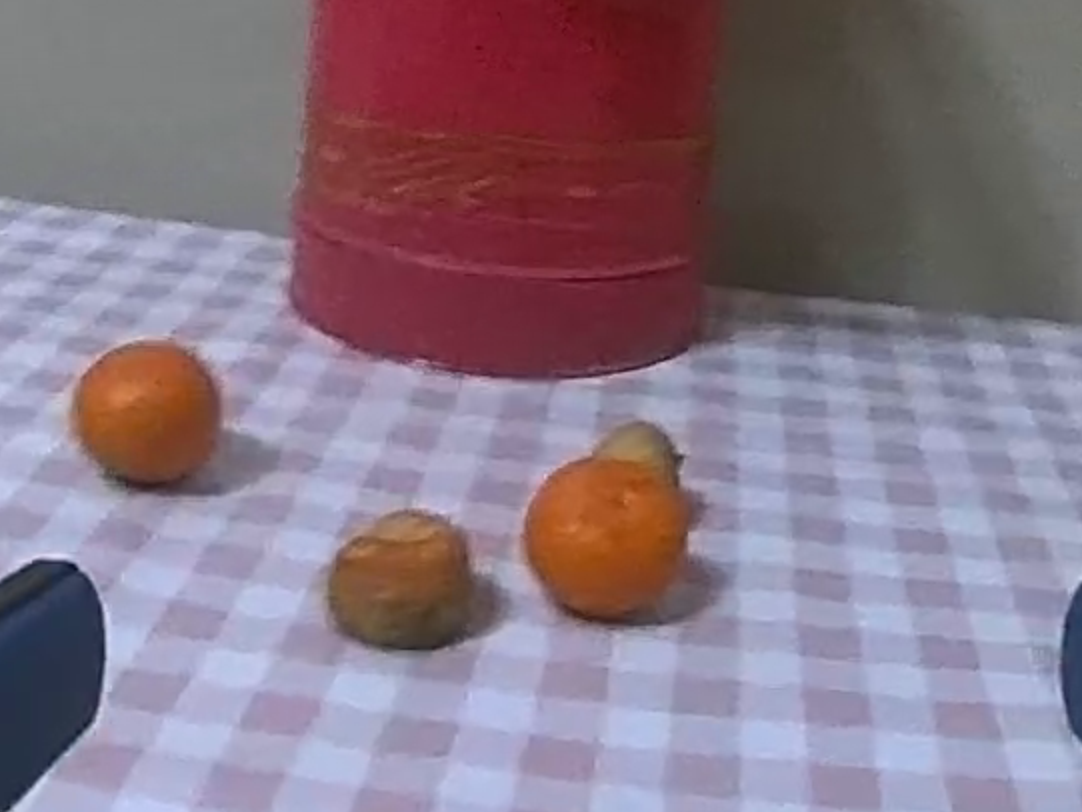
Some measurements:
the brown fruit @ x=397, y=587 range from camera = 322 mm.
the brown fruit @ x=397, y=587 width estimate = 33 mm.
